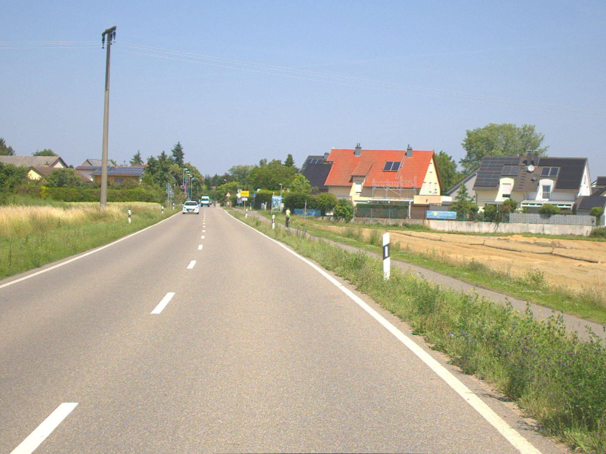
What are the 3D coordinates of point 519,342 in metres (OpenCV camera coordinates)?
(2.03, 1.07, 12.12)

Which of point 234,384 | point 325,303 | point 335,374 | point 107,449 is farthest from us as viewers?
point 325,303

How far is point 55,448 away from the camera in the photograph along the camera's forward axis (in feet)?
26.3

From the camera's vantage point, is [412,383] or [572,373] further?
[412,383]

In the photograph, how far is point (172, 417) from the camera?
9.22m

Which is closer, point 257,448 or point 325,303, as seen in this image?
point 257,448

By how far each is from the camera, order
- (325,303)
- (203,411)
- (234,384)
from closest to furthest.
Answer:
(203,411)
(234,384)
(325,303)

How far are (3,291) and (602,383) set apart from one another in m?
14.7

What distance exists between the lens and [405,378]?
1136 cm

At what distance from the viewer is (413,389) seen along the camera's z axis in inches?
426

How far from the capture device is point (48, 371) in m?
11.6

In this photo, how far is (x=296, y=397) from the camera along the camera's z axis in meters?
10.4

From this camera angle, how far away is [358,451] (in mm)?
7990

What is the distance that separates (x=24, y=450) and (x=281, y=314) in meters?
10.0

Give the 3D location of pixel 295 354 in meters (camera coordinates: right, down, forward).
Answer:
(-0.08, 1.28, 13.11)

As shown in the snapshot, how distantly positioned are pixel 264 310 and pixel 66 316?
301cm

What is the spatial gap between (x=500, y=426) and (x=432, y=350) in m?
4.65

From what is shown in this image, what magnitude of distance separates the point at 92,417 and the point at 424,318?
8404 mm

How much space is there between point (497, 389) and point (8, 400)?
4032mm

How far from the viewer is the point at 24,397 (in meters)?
10.0

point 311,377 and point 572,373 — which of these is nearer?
point 572,373

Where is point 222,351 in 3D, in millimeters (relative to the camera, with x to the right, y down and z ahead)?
(-823, 1269, 13325)

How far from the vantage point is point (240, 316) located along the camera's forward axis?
1753cm
